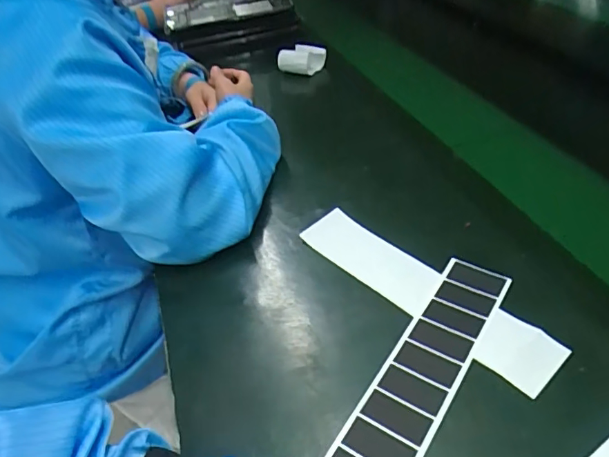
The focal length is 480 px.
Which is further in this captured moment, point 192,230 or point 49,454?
point 192,230

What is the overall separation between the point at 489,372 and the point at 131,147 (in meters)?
0.373

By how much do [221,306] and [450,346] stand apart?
21.5 centimetres

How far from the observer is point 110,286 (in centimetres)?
65.7

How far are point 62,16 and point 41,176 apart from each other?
0.167 m

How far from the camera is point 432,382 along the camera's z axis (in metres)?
0.381

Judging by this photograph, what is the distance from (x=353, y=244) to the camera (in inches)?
20.08

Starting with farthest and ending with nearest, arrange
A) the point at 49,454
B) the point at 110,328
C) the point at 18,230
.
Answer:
the point at 110,328 > the point at 18,230 > the point at 49,454

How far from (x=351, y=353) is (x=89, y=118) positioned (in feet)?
1.080

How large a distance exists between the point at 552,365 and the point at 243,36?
0.822 metres

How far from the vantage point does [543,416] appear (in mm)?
355

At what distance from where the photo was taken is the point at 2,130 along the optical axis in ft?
1.608

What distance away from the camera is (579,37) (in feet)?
4.732

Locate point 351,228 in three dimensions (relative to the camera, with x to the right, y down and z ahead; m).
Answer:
(0.051, 0.000, 0.525)

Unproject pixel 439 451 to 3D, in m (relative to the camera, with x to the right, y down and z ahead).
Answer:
(0.095, 0.157, 0.341)

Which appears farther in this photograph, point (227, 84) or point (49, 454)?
point (227, 84)

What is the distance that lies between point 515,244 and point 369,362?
7.94 inches

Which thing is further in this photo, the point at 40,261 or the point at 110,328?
the point at 110,328

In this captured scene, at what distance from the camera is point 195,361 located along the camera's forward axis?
0.424 meters

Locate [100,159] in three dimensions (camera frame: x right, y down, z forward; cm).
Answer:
(-19.1, -6.5, 45.2)

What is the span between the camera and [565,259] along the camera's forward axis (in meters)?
0.458

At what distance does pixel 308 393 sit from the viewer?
0.384 m

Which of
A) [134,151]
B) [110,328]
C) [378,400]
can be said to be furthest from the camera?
[110,328]
